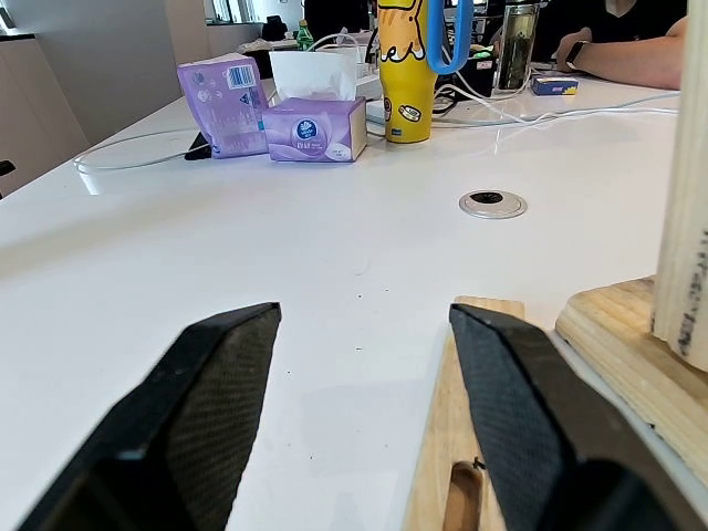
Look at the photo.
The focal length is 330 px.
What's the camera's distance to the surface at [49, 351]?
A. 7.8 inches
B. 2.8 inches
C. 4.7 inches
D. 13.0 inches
A.

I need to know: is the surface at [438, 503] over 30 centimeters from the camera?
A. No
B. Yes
A.

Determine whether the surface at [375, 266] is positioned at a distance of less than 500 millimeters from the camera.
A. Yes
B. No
A.

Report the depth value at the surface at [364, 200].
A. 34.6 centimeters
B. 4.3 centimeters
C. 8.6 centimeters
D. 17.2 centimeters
A.

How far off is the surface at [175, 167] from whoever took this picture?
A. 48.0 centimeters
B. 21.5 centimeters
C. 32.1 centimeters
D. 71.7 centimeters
A.

